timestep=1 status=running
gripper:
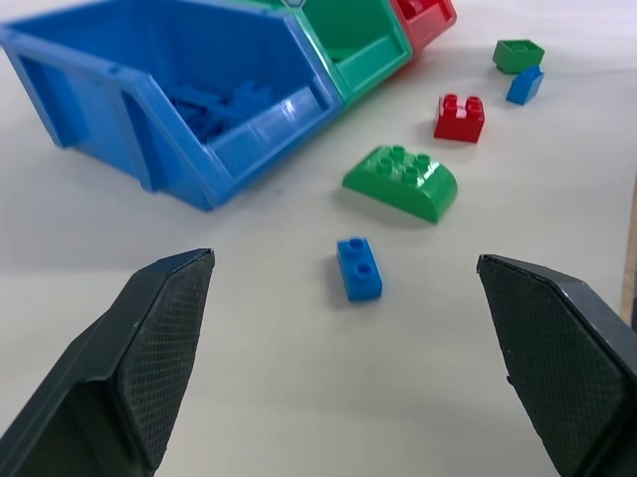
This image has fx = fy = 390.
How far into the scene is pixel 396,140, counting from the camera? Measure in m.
about 0.306 metres
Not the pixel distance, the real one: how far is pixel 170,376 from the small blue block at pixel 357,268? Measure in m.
about 0.127 metres
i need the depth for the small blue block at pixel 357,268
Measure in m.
about 0.190 metres
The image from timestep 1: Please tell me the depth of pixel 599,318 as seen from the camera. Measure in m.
about 0.066 metres
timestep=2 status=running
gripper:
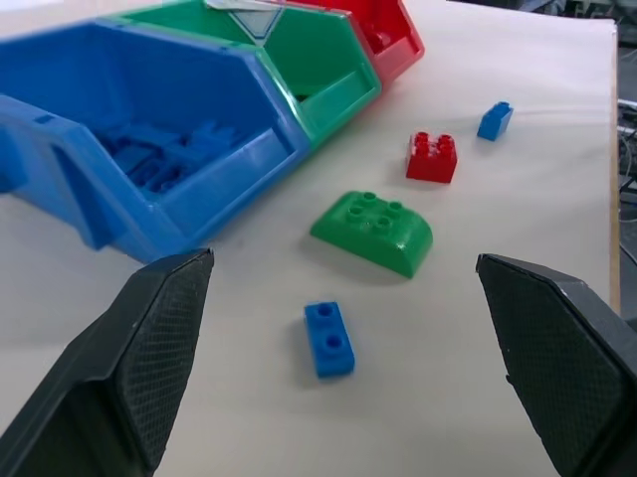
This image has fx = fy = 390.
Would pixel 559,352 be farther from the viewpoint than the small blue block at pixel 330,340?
nope
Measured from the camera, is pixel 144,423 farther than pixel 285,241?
nope
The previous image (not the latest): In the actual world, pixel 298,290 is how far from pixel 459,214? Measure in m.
about 0.113 metres
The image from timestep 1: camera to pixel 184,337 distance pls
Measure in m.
about 0.080 metres
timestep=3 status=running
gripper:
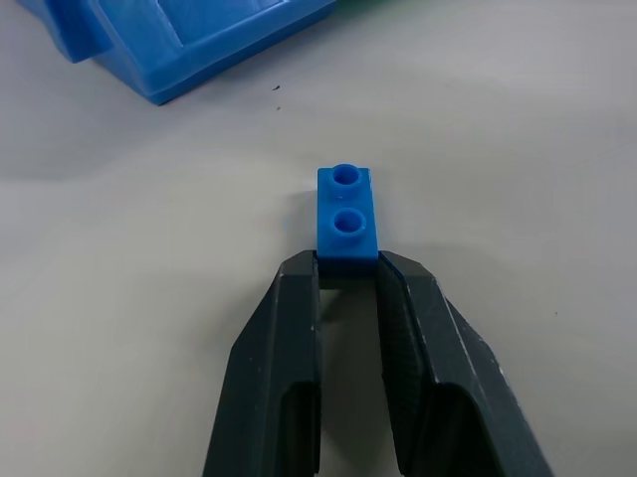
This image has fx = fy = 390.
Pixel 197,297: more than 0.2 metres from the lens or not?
nope
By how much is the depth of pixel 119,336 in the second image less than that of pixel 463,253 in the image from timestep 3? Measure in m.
0.056 metres
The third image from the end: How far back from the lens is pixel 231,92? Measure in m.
about 0.314 metres
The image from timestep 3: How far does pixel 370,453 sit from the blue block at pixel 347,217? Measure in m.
about 0.053 metres
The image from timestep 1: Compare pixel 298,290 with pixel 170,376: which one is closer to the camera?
pixel 170,376
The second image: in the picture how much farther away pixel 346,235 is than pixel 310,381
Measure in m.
about 0.052 metres
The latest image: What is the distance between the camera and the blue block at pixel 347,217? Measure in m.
about 0.098 metres
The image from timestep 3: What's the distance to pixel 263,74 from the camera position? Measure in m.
about 0.173 metres
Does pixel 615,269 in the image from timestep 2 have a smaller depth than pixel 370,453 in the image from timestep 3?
nope
